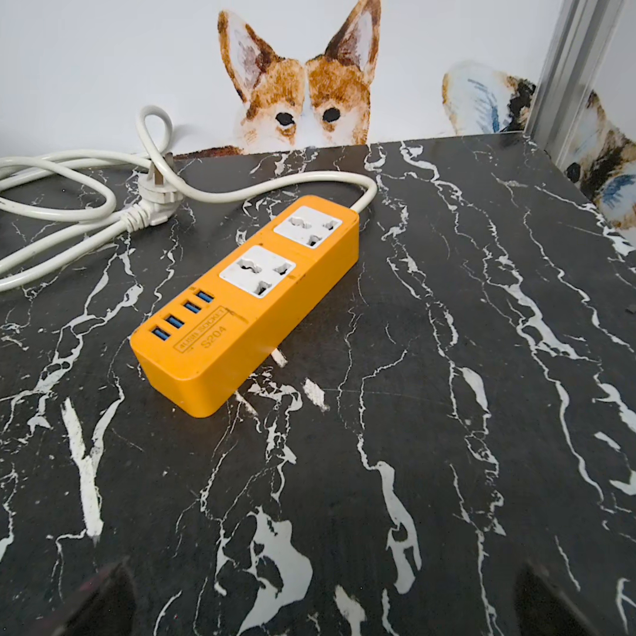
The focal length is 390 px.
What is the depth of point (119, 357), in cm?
23.4
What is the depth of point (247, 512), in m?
0.18
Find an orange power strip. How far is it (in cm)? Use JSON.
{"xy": [212, 335], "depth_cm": 20.1}
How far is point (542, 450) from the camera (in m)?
0.19
